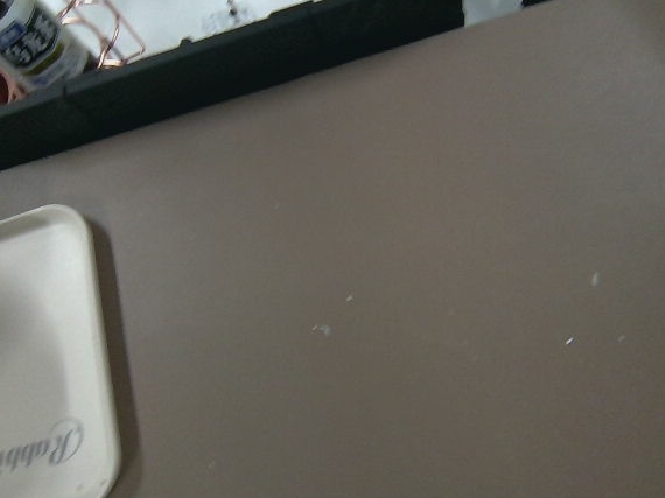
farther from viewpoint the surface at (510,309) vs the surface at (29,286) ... surface at (29,286)
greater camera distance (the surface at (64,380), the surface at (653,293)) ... surface at (64,380)
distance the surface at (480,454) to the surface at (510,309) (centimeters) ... 8.5
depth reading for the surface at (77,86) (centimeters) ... 39.9
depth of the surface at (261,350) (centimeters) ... 34.6
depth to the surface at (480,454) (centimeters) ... 30.3
